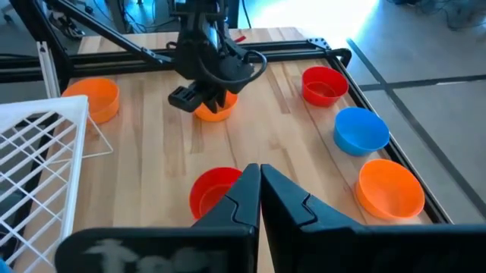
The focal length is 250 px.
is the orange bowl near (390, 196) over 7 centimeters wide Yes.
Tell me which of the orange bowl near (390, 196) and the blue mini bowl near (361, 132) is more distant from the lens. The blue mini bowl.
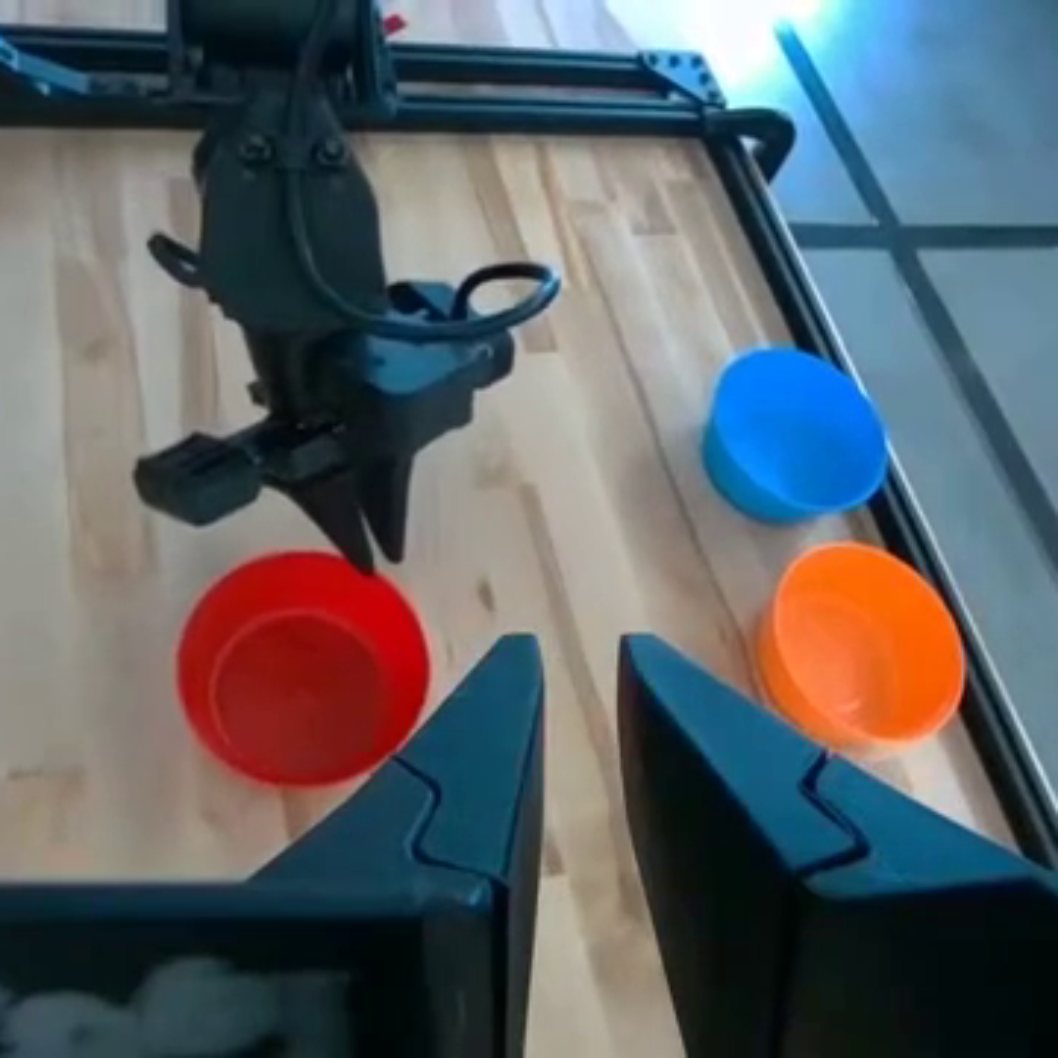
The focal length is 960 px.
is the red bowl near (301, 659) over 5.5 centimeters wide Yes.
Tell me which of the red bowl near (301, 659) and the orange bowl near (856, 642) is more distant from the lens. The orange bowl.
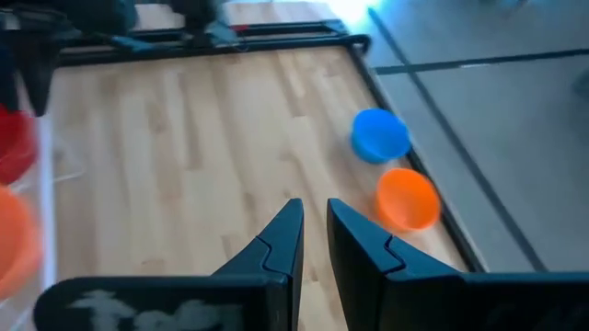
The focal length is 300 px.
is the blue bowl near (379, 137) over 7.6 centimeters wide Yes.
